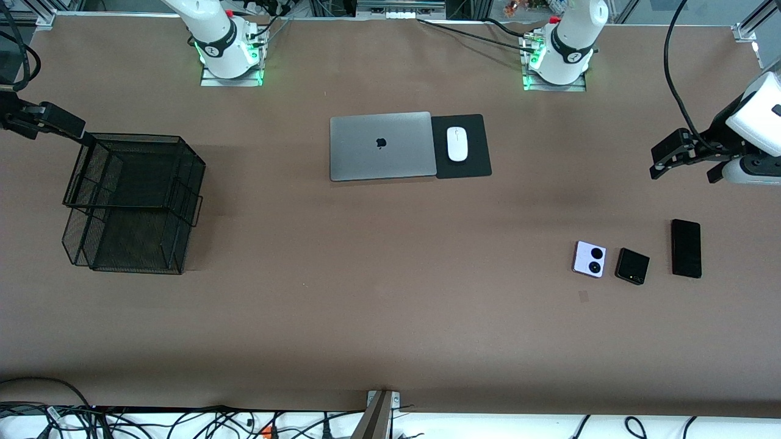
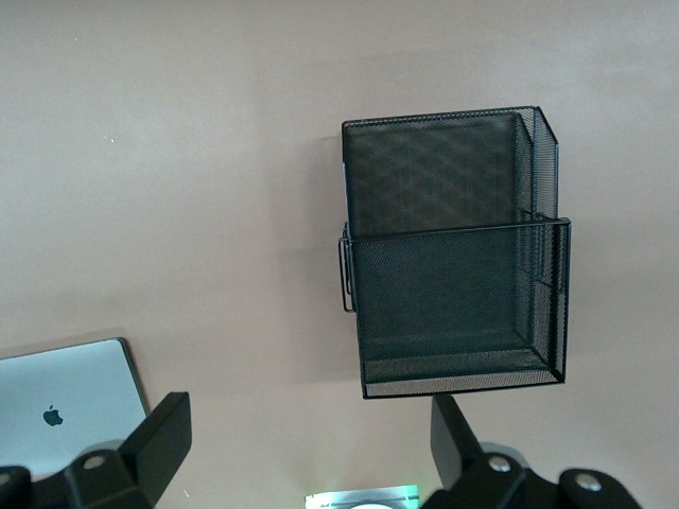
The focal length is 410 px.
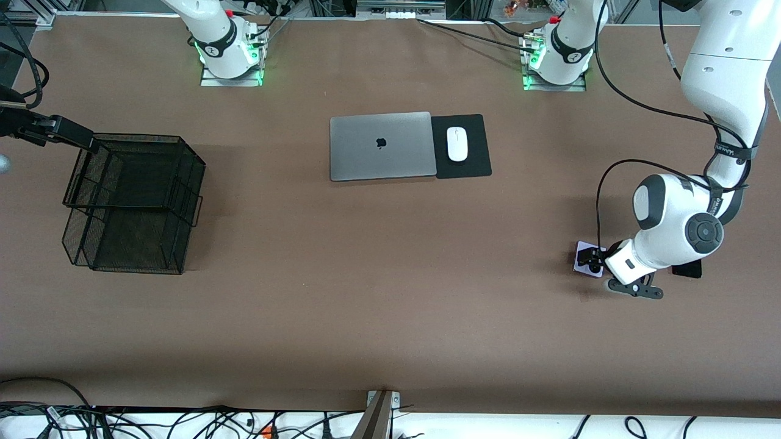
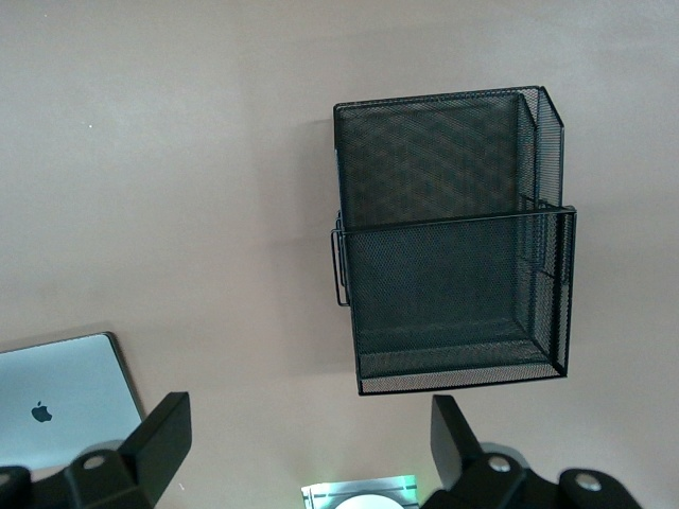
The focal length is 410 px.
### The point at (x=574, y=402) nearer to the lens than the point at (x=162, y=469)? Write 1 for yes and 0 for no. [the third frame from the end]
0

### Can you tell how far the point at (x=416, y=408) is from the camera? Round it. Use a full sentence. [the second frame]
The camera's distance to the point at (x=416, y=408) comes out to 67 cm.

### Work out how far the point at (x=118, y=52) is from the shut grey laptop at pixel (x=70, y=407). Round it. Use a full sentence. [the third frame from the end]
Going straight from the point at (x=118, y=52) to the shut grey laptop at pixel (x=70, y=407) covers 56 cm.

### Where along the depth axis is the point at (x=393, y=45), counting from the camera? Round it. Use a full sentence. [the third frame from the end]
The camera's distance to the point at (x=393, y=45) comes out to 55 cm.

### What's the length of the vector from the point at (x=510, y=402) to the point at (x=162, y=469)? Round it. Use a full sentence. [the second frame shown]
The vector from the point at (x=510, y=402) to the point at (x=162, y=469) has a length of 66 cm.

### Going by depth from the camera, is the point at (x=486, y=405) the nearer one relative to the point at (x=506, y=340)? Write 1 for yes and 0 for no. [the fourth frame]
0

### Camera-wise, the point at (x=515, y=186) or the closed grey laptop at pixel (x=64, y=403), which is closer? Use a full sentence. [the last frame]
The nearer to the camera, of the point at (x=515, y=186) and the closed grey laptop at pixel (x=64, y=403), is the point at (x=515, y=186).

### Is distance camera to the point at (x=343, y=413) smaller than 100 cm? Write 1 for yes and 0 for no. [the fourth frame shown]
1

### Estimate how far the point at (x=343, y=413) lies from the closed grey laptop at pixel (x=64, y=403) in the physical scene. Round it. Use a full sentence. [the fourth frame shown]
The vector from the closed grey laptop at pixel (x=64, y=403) to the point at (x=343, y=413) has a length of 45 cm.

